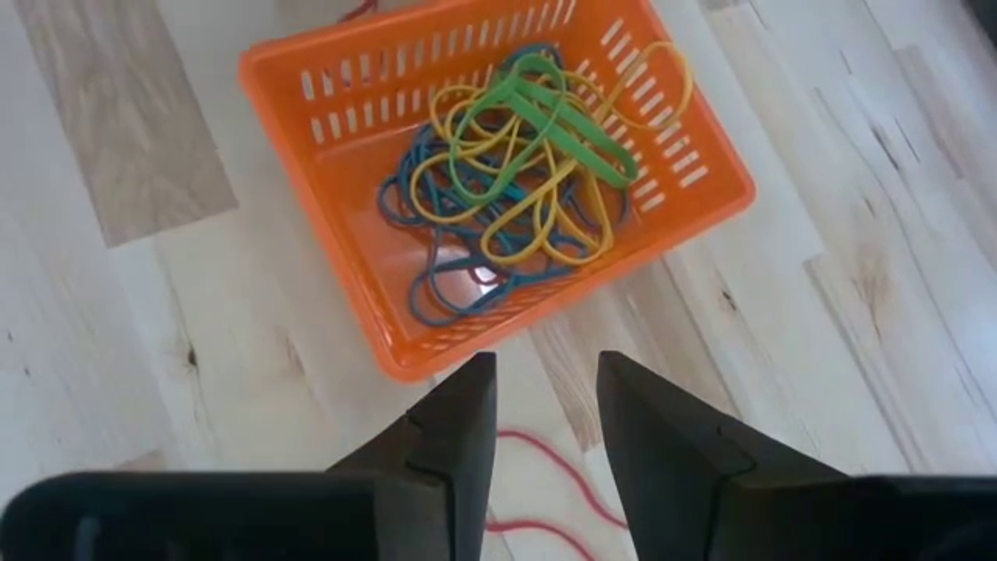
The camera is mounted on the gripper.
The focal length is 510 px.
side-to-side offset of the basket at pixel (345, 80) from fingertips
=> 6.8 cm to the left.
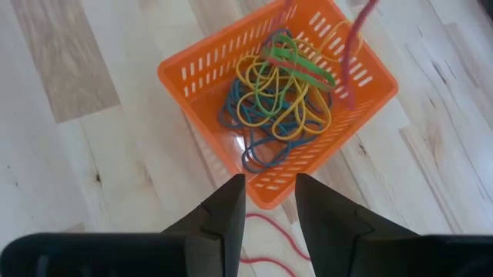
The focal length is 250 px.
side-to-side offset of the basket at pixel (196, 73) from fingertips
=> 4.9 cm to the left.
